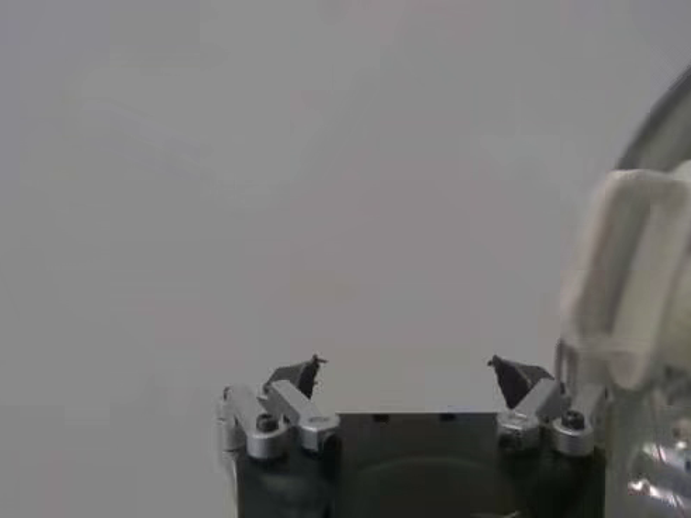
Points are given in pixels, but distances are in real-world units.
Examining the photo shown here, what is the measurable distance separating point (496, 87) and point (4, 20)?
1.955 ft

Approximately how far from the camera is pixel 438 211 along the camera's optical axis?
57.4cm

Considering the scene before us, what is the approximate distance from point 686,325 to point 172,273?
479 mm

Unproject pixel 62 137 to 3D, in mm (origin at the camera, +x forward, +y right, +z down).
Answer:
(547, -318, -137)

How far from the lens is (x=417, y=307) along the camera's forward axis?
1.809ft

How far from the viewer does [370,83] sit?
597 millimetres

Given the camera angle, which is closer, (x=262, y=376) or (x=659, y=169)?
(x=659, y=169)

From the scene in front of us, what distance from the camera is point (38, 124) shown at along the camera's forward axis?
1.802 ft

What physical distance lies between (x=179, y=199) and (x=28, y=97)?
0.680 ft

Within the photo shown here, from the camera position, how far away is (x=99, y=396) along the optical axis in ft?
1.661

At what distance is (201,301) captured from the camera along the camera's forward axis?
1.733 feet

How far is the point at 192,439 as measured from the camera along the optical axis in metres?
0.507

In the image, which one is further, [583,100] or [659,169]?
[583,100]

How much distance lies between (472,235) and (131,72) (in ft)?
1.475

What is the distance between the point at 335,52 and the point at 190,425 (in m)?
0.477

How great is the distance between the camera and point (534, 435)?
14.6cm

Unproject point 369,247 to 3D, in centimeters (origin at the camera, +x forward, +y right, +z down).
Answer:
(55.8, 3.0, -1.4)

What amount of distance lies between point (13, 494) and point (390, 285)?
44.5cm

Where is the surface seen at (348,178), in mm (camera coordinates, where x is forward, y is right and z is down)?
(570, 5, -98)

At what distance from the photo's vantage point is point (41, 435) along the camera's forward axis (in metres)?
0.497
